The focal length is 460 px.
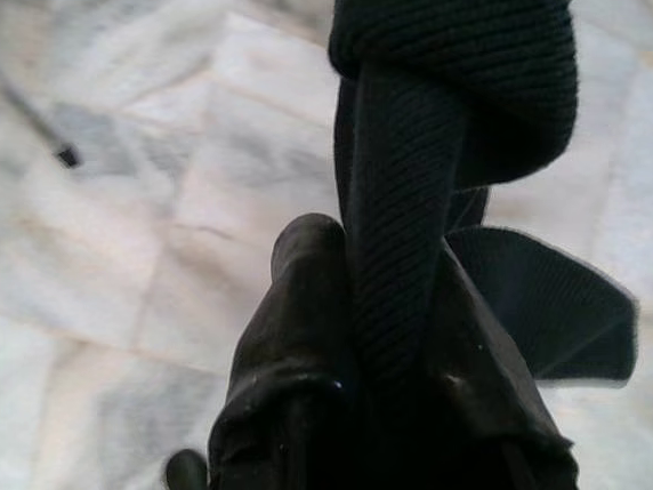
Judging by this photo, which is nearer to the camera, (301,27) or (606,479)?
(606,479)

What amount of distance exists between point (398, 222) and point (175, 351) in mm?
671

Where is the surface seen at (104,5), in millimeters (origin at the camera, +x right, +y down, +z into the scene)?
(-393, -424, 808)

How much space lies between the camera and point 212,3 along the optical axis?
2.550 ft

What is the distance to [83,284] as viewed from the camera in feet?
2.287

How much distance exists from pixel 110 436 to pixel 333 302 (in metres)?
0.723

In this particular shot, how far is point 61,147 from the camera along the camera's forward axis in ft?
2.336

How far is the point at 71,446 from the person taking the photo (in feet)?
2.157

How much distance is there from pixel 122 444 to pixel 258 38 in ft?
2.153

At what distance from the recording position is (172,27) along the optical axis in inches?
30.61

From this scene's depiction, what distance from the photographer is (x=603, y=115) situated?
2.309 feet

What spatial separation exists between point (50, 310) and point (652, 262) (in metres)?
0.888

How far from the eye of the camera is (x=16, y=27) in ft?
2.684

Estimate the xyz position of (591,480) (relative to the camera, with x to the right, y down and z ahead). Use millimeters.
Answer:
(348, 309, 611)

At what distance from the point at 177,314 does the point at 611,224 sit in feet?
2.122

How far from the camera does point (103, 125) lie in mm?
750

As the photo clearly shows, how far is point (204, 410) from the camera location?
2.131 ft

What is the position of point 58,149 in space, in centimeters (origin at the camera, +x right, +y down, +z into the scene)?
(-41.8, -14.9, 71.0)

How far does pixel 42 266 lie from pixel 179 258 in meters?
0.223

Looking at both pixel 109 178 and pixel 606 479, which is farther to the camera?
pixel 109 178
